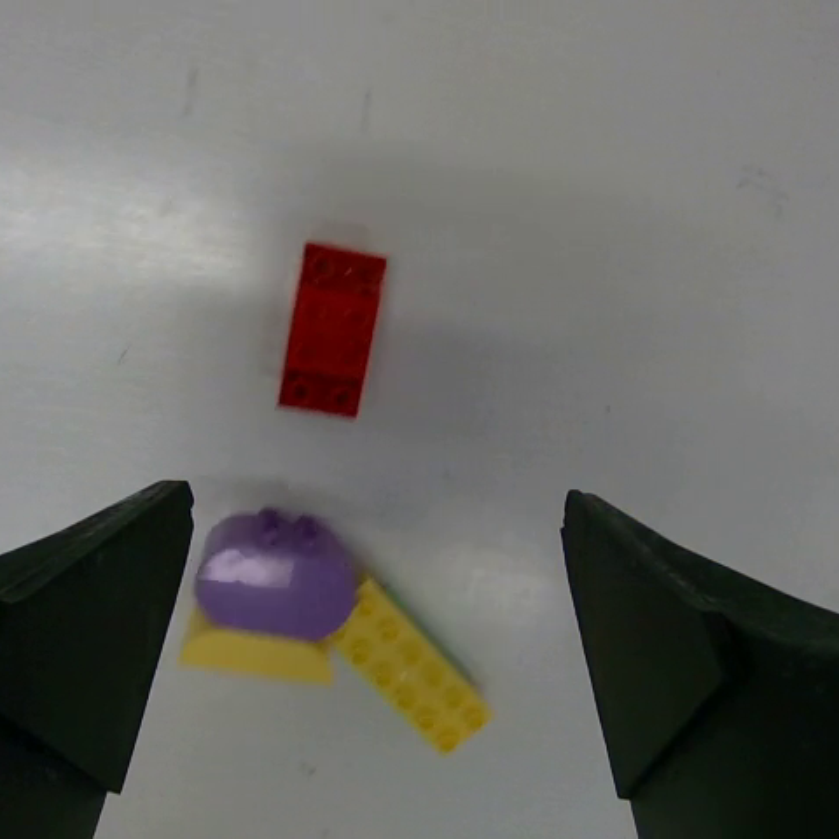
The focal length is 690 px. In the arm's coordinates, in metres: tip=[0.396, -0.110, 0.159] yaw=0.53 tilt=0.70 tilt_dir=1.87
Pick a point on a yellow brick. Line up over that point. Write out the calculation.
Yellow brick: at (378, 638)
Going straight down, the gripper lands at: (325, 403)
Error right in the picture: about 0.022 m
Error up in the picture: about -0.103 m
Picture right, in the arm's axes = (cos(yaw), sin(yaw)) = (cos(0.53), sin(0.53)) = (0.863, 0.506)
Picture up, in the arm's axes = (-sin(yaw), cos(yaw)) = (-0.506, 0.863)
Move = error right * picture right + error up * picture up = 0.022 * (0.863, 0.506) + (-0.103) * (-0.506, 0.863) = (0.071, -0.078) m
Target = tip + move = (0.396, -0.110) + (0.071, -0.078) = (0.467, -0.188) m
Distance to move = sqrt(0.071^2 + (-0.078)^2) = 0.105 m
Already lined up (within 0.02 m)? 0.105 >= 0.02, so no
